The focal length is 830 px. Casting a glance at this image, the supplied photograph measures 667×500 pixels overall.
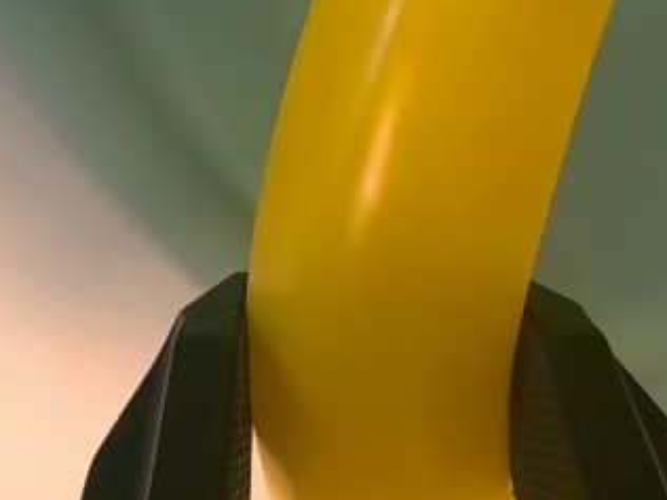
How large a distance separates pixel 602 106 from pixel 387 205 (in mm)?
70

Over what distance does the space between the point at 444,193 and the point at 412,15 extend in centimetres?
1.9

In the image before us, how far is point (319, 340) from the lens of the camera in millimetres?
101

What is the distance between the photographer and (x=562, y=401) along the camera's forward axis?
9.4 centimetres

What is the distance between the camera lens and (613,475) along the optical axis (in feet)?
0.273

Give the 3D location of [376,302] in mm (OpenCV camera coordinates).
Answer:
(5, 6, 97)

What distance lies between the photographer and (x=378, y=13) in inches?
3.45

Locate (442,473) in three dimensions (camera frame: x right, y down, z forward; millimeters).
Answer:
(14, 29, 110)

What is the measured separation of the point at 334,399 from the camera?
104mm

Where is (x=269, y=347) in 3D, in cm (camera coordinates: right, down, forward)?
(-0.8, 1.3, 10.7)

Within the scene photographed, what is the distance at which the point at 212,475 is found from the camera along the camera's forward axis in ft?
0.266

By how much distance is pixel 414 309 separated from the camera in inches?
3.83

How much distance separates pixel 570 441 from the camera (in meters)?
0.089

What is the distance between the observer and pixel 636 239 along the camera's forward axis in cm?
15.6
